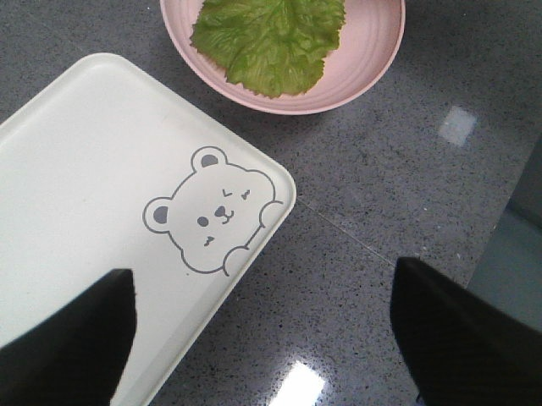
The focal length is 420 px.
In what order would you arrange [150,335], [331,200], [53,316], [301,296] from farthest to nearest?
[331,200] > [301,296] > [150,335] > [53,316]

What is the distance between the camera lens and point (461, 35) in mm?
515

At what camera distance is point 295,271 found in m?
0.381

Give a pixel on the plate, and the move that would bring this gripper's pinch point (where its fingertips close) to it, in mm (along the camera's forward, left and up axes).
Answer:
(356, 76), offset (297, -96, 139)

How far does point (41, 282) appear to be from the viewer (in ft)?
1.163

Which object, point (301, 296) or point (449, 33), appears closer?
point (301, 296)

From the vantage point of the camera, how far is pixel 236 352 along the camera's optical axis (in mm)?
350

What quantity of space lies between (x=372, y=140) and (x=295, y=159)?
0.086 metres

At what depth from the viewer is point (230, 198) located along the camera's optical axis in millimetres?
400

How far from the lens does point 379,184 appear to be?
42.3 cm

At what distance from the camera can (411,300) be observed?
10.7 cm

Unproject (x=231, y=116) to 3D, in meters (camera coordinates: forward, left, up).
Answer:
(0.438, 0.030, 0.073)

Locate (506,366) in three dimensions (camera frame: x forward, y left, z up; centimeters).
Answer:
(6.9, -4.1, -3.0)

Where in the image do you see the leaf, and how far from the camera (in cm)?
(271, 38), 39.7 cm

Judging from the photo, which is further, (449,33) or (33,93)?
(449,33)

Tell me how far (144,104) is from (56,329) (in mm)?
370

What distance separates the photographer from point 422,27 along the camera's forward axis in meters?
0.514

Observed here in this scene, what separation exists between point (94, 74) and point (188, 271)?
9.07 inches

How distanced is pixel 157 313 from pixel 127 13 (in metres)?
0.336
